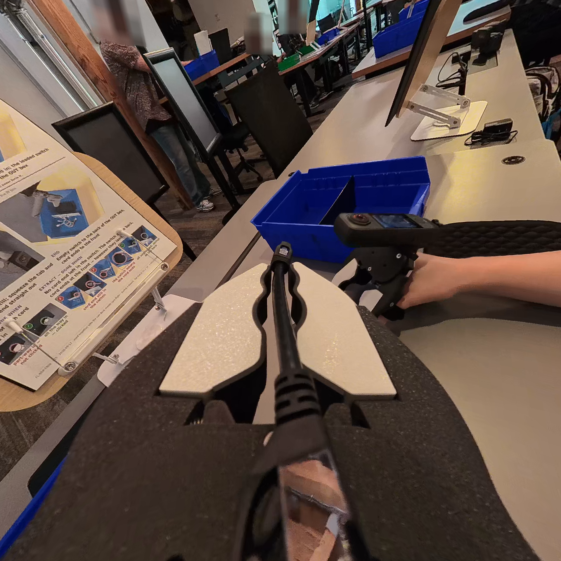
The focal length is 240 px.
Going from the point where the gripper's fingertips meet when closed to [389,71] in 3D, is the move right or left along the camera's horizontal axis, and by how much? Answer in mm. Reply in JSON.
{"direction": "right", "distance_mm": 656}

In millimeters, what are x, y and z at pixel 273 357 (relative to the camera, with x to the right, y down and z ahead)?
(-11, 123, 379)

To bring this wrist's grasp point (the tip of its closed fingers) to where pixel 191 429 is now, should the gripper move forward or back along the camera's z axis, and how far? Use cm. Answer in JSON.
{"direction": "back", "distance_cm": 9.3}

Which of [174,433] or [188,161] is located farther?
[188,161]

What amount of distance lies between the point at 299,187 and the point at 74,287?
503mm

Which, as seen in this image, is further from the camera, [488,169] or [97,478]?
[488,169]

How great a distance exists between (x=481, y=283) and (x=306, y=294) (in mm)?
278

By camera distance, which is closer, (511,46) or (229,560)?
(229,560)

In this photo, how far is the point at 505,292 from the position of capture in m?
0.271

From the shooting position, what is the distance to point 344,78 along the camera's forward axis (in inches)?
188.66

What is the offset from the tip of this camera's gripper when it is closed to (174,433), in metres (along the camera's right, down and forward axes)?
(-0.022, 0.041, -0.093)

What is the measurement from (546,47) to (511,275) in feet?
6.791

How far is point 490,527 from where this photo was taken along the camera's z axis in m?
0.042

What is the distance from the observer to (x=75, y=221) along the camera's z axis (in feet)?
1.179

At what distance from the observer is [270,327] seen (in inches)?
16.56

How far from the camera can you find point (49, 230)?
33.9cm

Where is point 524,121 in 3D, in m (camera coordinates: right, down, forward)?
(0.640, -0.418, 0.617)

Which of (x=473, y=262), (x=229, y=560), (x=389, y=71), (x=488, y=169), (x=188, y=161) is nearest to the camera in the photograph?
(x=229, y=560)

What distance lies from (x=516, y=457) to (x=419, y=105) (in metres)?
0.872

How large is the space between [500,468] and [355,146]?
3.121ft

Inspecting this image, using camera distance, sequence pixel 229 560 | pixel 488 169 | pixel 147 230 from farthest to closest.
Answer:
pixel 488 169, pixel 147 230, pixel 229 560

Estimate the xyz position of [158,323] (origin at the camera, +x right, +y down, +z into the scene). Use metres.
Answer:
(-0.276, 0.096, 0.533)

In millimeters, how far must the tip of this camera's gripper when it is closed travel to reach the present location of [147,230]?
376

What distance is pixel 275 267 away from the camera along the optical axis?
13.3 centimetres

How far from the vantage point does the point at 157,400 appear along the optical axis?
0.061 metres

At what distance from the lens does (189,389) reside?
0.064 m

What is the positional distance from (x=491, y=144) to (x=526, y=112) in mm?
171
